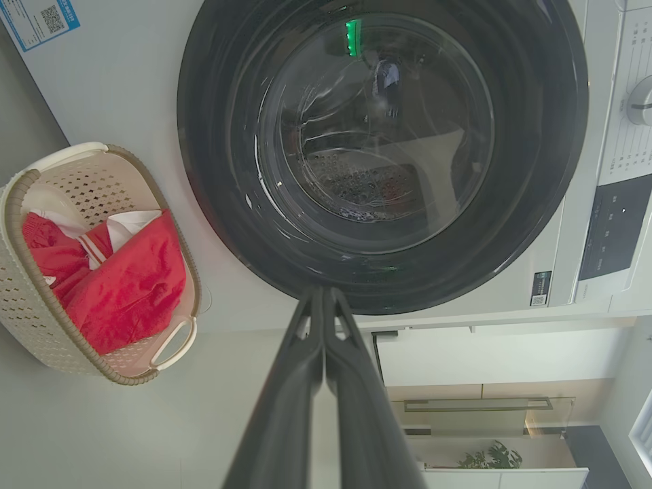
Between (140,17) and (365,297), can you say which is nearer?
(140,17)

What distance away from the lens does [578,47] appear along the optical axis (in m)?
0.302

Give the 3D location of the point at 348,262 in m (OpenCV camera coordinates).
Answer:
(0.033, 0.027, 0.488)

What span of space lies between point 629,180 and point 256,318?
0.545m

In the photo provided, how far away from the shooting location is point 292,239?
19.24 inches

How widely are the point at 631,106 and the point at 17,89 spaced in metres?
0.706

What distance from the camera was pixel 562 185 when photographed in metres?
0.360

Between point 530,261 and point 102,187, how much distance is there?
57.6cm

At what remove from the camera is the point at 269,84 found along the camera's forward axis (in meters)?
0.414

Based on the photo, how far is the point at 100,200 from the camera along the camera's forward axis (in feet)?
1.406

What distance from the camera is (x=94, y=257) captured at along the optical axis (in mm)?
411

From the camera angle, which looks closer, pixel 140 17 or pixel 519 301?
pixel 140 17

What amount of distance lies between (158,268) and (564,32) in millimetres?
519

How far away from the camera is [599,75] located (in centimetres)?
34.0

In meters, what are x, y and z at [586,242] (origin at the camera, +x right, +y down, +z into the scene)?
(0.343, -0.003, 0.438)

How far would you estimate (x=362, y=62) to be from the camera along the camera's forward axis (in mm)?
406

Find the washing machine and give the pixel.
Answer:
(119, 89)
